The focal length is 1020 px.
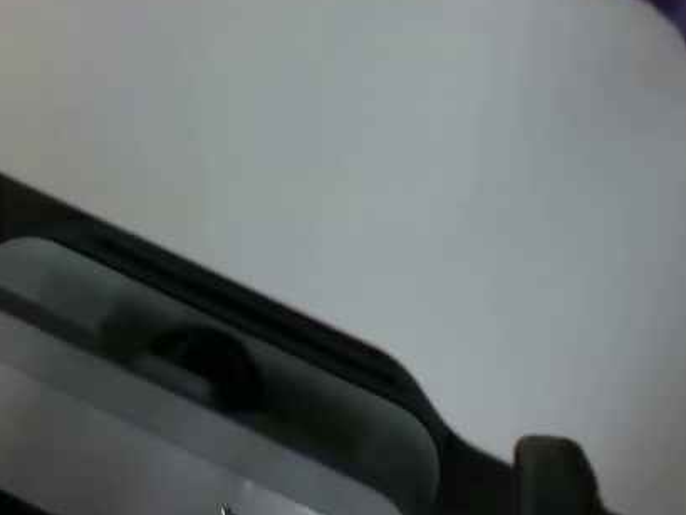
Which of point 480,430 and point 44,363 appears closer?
point 480,430

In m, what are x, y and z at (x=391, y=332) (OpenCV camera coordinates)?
(0.023, 0.036, 0.481)

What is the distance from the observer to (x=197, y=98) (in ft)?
1.541

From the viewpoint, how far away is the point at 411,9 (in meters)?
0.440

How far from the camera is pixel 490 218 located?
0.457 m

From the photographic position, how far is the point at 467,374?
47.9 cm

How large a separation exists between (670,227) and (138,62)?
0.250 meters

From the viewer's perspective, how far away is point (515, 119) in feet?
1.456

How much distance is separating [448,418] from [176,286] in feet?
0.490

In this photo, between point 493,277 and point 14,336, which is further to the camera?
point 14,336

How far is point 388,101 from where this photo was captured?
0.453m

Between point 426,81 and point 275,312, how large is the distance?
5.39 inches

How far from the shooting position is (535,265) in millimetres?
459

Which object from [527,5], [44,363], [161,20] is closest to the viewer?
[527,5]

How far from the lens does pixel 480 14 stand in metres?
0.435

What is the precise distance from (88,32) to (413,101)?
0.154m

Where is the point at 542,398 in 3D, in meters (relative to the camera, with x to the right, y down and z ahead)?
(0.092, 0.065, 0.474)

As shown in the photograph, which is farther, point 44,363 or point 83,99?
point 44,363

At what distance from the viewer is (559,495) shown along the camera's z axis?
4.23 inches

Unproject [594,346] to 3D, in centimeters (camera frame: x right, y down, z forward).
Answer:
(11.4, 4.0, 46.3)

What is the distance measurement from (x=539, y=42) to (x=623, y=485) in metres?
0.208

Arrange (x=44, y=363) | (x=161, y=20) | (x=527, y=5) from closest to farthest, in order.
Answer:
(x=527, y=5)
(x=161, y=20)
(x=44, y=363)

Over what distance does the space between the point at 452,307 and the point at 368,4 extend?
5.62 inches
